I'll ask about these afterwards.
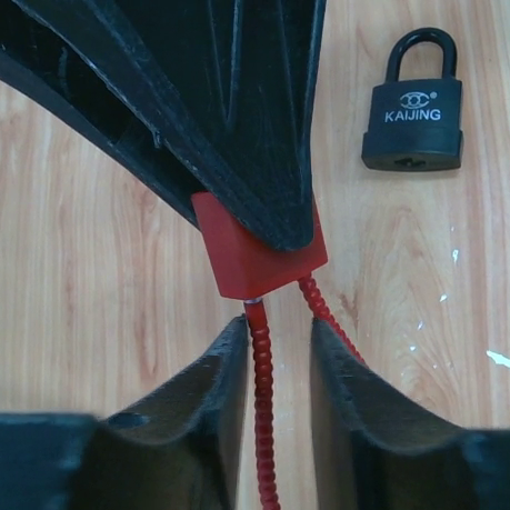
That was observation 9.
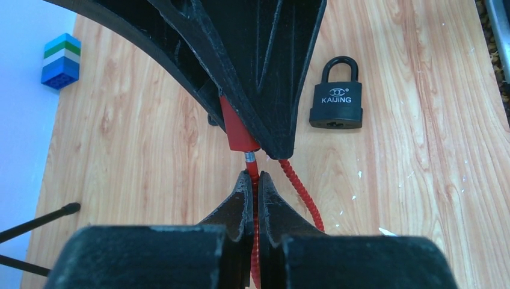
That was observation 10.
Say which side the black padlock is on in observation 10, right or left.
right
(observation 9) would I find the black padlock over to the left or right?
right
